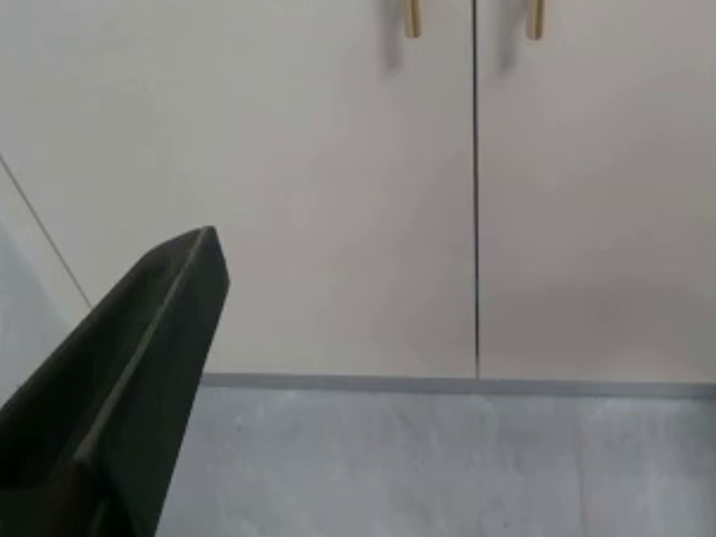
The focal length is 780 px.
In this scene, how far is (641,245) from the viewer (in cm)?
65.7

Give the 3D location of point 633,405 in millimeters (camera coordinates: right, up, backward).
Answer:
(334, -165, -908)

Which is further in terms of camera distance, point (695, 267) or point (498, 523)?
point (498, 523)

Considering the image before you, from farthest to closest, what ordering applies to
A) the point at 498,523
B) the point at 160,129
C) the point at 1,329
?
the point at 498,523 → the point at 1,329 → the point at 160,129

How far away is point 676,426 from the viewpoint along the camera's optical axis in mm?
881

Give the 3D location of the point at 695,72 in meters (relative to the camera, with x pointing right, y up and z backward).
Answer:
(0.237, 0.139, -0.523)

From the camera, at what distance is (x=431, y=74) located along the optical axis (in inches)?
21.71

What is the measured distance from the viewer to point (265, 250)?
709 mm

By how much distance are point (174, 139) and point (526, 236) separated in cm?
29.7

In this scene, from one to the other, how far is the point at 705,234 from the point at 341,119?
1.060 feet

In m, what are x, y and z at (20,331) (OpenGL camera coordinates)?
(-0.301, -0.057, -0.744)

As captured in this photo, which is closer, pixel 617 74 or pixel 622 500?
pixel 617 74

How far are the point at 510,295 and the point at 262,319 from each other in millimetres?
245

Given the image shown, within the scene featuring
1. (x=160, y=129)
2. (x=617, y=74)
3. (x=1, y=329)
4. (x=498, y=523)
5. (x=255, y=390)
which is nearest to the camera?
(x=617, y=74)

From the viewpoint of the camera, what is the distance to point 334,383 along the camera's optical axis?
0.952 metres

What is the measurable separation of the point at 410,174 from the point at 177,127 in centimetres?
18.1

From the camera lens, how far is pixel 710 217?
0.624 metres

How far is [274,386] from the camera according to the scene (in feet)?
3.161

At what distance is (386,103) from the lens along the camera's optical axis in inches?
22.60

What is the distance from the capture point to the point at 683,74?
1.725 feet

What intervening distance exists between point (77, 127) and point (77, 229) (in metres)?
0.117

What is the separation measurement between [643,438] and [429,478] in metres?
0.256

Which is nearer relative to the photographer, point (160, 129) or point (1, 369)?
point (160, 129)
